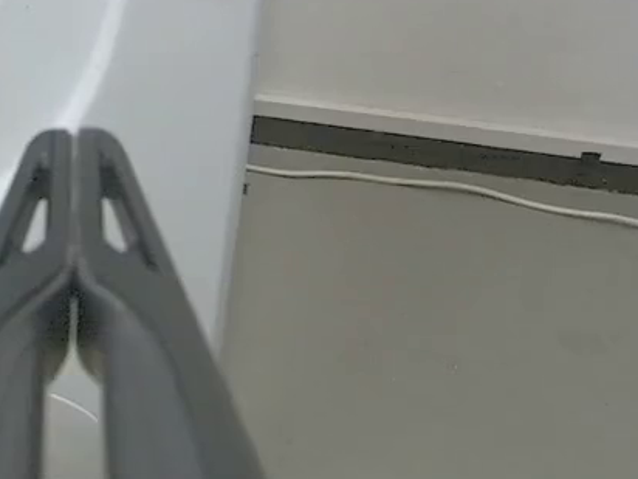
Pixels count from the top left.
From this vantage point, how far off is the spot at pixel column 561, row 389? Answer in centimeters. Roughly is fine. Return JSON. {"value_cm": 81}
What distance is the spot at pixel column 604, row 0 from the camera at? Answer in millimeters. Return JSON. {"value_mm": 892}
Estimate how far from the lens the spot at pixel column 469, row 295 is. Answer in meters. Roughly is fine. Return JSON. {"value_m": 0.87}
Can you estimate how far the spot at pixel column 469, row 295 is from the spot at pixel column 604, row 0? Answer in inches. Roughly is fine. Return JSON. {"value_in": 13}
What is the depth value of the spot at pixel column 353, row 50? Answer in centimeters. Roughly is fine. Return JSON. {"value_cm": 93}
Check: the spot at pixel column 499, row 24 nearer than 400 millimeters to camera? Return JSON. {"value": false}
